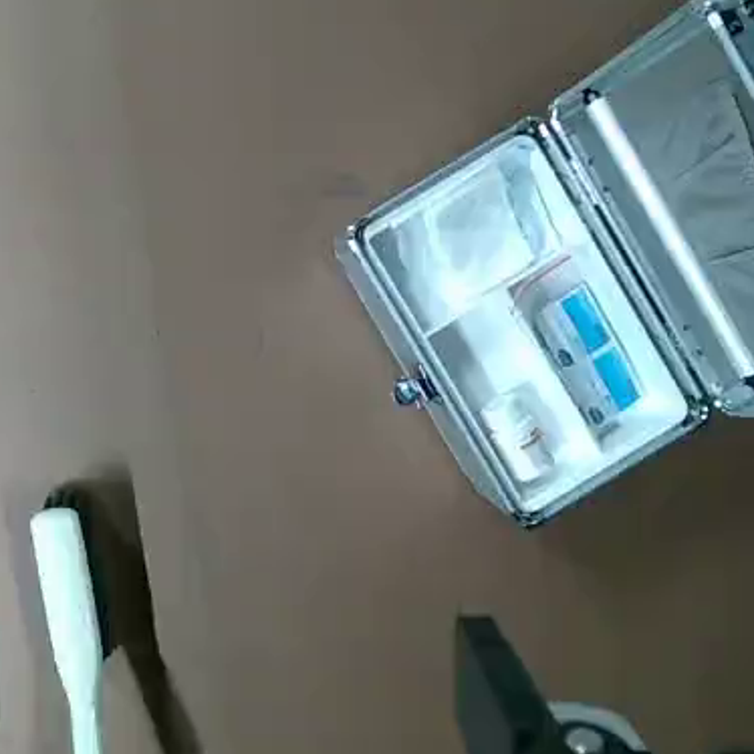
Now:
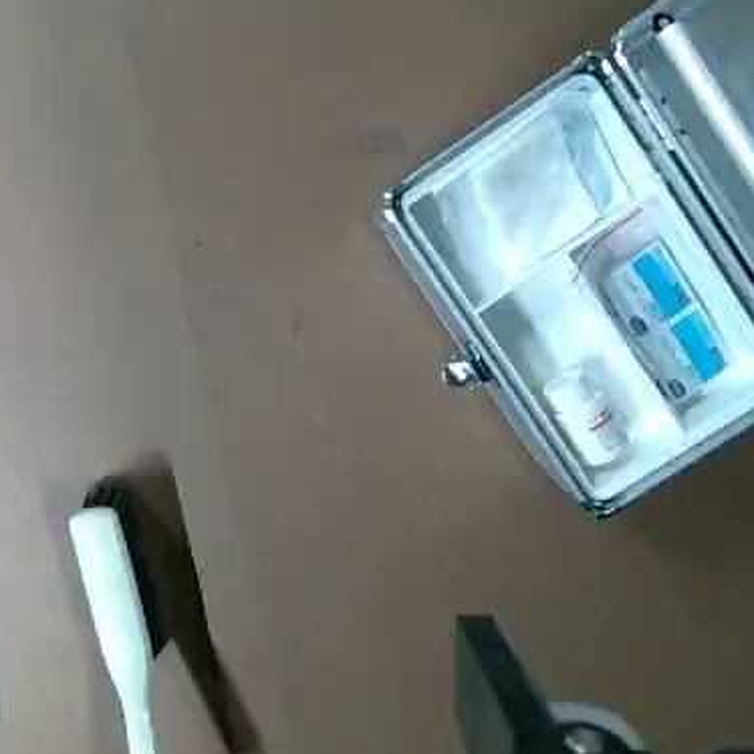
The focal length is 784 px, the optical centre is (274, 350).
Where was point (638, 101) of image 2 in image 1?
[569, 161]
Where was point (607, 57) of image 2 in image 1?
[544, 122]
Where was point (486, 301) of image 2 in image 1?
[434, 327]
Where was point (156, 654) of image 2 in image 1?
[106, 656]
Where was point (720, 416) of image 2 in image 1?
[633, 440]
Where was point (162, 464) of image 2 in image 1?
[122, 471]
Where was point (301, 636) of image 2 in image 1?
[245, 645]
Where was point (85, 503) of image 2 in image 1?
[47, 504]
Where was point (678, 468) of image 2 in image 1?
[597, 485]
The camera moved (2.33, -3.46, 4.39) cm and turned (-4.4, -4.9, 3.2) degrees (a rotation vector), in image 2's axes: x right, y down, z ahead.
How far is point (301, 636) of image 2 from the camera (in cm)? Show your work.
In image 1: (245, 645)
Lens distortion: small
Without the rotation = (245, 645) rotated by (4.4, 4.9, -3.2) degrees = (326, 578)
Shift in y = 578 − 636 = -58 px
Pixels from centre = 578 − 350 = 228 px
Depth = (focal length × move down − pixels from centre × move ahead) / shift = (784 × (-3.46) − 228 × 4.39) / (-58) = (-2712.64 − 1000.92) / (-58) = -3713.56 / (-58) = 64.0 cm
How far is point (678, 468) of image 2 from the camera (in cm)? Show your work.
In image 1: (597, 485)
Lens distortion: small
Without the rotation = (597, 485) rotated by (4.4, 4.9, -3.2) degrees = (681, 407)
Shift in y = 407 − 468 = -61 px
Pixels from centre = 407 − 350 = 57 px
Depth = (focal length × move down − pixels from centre × move ahead) / shift = (784 × (-3.46) − 57 × 4.39) / (-61) = (-2712.64 − 250.23) / (-61) = -2962.87 / (-61) = 48.6 cm
